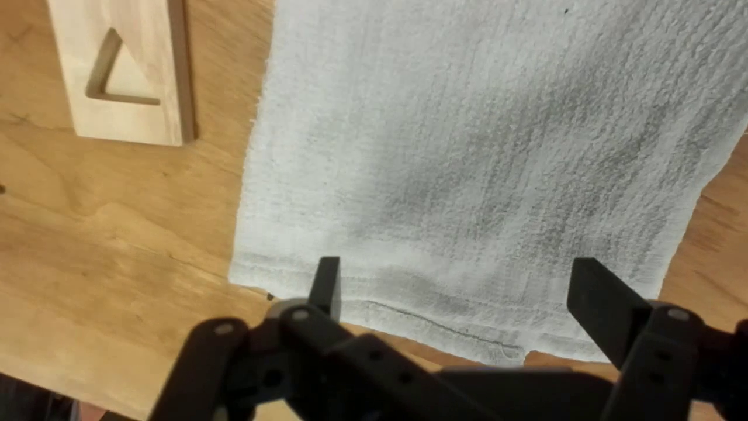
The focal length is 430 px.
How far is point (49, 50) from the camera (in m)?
0.208
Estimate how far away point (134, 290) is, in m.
0.263
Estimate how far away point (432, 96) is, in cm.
18.6
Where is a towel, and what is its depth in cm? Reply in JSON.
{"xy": [443, 151], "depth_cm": 19.5}
